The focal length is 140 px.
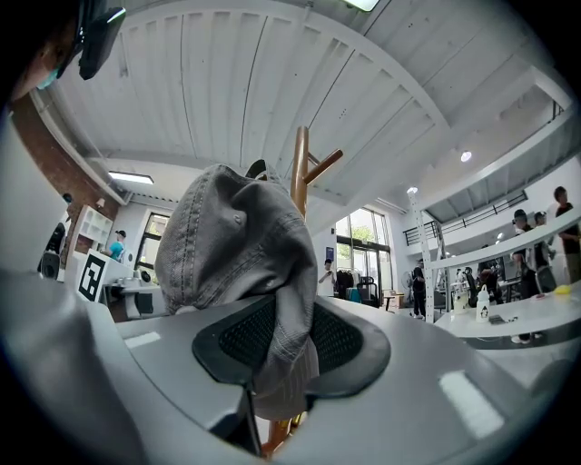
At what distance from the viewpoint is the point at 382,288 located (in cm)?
487.4

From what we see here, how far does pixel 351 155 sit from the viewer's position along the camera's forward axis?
5.312ft

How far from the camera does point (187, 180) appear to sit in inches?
90.62

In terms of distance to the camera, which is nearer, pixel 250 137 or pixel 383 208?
pixel 250 137

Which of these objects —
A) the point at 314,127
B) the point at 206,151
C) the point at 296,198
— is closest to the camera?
the point at 296,198

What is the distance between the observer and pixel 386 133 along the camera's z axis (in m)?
1.22

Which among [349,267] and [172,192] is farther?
[349,267]

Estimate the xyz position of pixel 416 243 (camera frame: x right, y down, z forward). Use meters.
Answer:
(5.470, 0.573, 4.774)

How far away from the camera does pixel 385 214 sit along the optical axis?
5.78 metres

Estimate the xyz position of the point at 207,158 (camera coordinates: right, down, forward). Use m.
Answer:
(-1.304, -1.124, 1.790)

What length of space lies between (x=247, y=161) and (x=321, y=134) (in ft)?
3.70

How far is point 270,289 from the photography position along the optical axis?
0.10 m

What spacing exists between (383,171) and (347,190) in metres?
0.72

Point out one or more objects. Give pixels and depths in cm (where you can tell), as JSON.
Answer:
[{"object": "peg", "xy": [322, 166], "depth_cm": 23.8}, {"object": "cap", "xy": [237, 245]}]

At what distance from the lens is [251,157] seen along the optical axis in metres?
1.80

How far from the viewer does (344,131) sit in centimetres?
130.6

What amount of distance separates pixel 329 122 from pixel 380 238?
19.098 feet

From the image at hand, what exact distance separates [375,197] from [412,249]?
16.987 ft
